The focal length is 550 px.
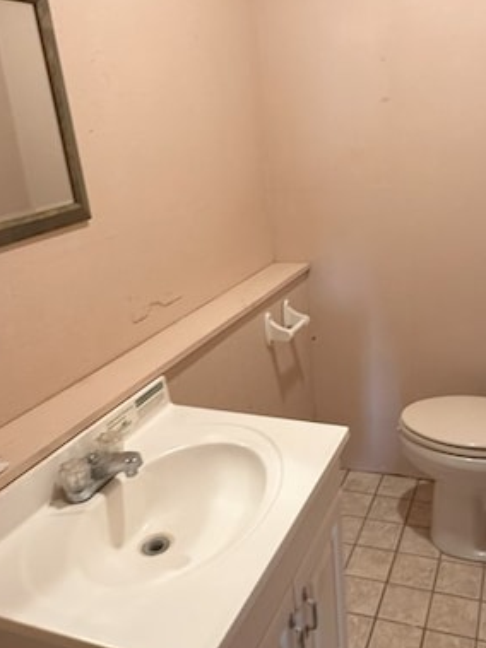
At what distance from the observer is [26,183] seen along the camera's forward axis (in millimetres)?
1179

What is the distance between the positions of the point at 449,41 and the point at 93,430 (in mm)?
1556

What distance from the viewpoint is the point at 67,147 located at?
1.25 metres

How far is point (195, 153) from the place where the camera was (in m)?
1.67

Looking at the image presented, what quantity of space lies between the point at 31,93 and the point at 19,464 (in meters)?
0.71

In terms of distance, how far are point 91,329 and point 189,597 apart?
0.70m

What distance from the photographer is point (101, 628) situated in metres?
0.80

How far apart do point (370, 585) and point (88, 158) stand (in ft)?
5.00

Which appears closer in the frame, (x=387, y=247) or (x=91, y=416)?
(x=91, y=416)

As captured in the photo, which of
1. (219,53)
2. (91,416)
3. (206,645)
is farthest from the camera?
(219,53)

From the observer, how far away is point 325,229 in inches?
81.3

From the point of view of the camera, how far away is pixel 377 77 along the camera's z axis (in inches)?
71.4

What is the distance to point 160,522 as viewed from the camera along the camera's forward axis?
1191 millimetres

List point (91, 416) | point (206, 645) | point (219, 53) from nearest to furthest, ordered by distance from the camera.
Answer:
1. point (206, 645)
2. point (91, 416)
3. point (219, 53)

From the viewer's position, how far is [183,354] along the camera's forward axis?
145 cm

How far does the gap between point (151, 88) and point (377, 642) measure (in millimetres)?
1668

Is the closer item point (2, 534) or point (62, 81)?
point (2, 534)

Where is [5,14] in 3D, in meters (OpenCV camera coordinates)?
(-0.42, -0.57, 1.12)

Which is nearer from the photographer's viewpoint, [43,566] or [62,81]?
[43,566]

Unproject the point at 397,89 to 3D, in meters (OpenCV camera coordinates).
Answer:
(0.54, -0.79, 1.79)

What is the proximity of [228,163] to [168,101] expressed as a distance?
1.12 ft

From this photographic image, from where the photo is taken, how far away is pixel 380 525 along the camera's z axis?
2031mm

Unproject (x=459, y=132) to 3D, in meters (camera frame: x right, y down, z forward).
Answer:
(0.74, -0.65, 1.75)
